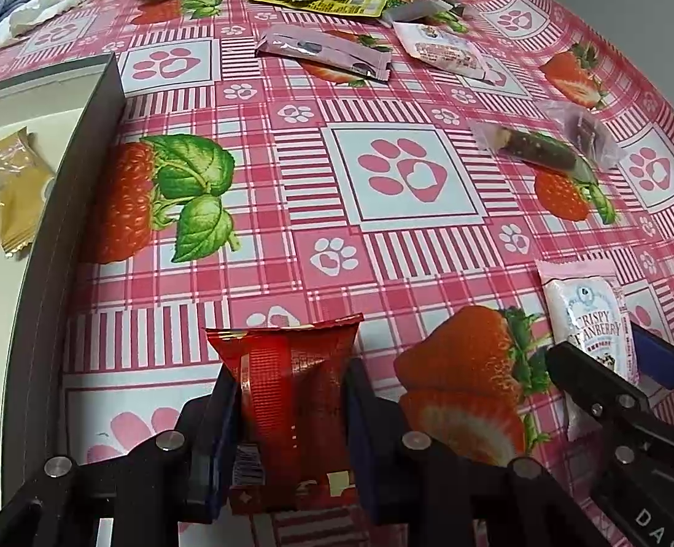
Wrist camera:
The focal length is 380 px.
Please tell me the depth of the pink checked tablecloth at (301, 177) as seen from the camera.
Answer:
The camera sees the pink checked tablecloth at (301, 177) at a depth of 16.3 cm.
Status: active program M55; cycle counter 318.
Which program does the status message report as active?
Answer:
M55
please estimate depth for the shallow grey box at (54, 249)
Answer:
From where the picture was taken, the shallow grey box at (54, 249) is about 10.4 cm away.
Which lies at a shorter distance from the camera: the point at (347, 479) or the point at (69, 17)?
Answer:
The nearer to the camera, of the point at (347, 479) and the point at (69, 17), is the point at (347, 479).
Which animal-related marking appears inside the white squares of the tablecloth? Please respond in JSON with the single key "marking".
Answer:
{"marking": "paw print"}
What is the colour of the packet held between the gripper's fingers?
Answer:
The packet between the gripper's fingers is red.
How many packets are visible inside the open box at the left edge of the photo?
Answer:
One packet
